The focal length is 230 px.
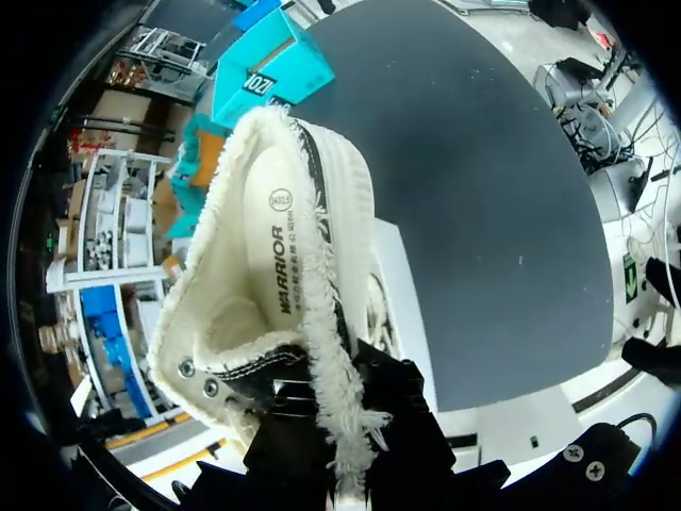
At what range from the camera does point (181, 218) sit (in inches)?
48.62

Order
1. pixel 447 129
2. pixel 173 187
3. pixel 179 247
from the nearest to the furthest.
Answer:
pixel 447 129, pixel 173 187, pixel 179 247

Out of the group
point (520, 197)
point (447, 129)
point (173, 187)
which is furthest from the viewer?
point (173, 187)

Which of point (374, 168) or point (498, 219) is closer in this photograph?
point (498, 219)

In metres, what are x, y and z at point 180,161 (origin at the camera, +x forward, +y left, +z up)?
(1.072, 1.104, 0.667)

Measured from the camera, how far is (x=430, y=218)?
351mm

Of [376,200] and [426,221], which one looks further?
[376,200]

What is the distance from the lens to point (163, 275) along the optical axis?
4.663 ft

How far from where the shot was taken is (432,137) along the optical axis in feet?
1.10

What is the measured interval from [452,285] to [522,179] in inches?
8.74

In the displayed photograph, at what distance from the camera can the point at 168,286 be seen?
4.970 feet

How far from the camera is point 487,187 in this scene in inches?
11.84

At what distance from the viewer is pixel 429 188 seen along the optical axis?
347 millimetres

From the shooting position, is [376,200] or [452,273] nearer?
[452,273]

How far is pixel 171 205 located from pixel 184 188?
0.624ft

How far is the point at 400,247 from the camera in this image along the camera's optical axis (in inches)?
13.77

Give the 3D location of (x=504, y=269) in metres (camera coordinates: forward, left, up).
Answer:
(0.296, -0.251, -0.012)

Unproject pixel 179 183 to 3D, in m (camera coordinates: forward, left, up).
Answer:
(1.215, 1.211, 0.566)

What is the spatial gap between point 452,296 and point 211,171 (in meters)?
1.73

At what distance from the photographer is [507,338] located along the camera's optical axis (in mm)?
294

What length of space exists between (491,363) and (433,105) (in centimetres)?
47.8

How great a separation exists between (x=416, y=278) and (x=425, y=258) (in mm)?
37

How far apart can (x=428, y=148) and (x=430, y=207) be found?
0.354 ft
